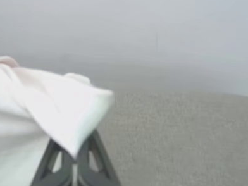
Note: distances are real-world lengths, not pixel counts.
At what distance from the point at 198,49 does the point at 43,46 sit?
251 mm

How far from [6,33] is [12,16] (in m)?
0.04

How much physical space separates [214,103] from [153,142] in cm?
11.5

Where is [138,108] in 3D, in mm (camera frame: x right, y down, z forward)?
(16, 17, 372)

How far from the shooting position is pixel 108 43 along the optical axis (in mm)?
507

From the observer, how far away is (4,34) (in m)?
0.48

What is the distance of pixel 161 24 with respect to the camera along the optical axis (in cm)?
48.8

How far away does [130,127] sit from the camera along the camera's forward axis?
34.6 cm

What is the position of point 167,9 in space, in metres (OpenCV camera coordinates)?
(0.061, -0.121, 0.472)

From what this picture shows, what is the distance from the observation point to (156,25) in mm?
489

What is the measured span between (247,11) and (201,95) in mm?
159

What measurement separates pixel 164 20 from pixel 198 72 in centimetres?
12.6

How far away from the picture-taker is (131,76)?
56.1 centimetres

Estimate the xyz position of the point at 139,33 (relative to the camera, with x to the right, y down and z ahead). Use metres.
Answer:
(0.023, -0.092, 0.499)

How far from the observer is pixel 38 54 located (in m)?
0.52

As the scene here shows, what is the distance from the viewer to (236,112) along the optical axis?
40.4 cm

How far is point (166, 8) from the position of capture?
0.47 metres
